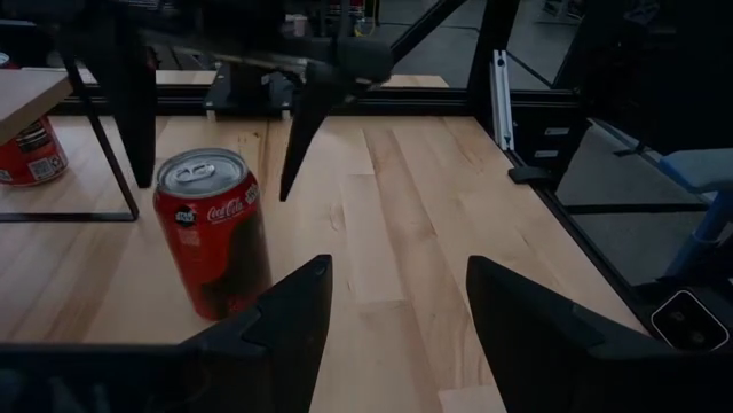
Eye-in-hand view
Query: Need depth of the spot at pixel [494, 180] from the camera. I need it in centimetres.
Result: Approx. 47 cm
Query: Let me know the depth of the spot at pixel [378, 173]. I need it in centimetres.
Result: Approx. 46 cm
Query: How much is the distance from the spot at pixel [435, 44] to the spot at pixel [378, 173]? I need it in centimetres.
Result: Approx. 352 cm
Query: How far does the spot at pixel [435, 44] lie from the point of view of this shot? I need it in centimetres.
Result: Approx. 356 cm
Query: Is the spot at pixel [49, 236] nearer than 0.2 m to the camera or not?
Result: Nope
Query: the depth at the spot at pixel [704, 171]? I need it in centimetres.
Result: Approx. 68 cm
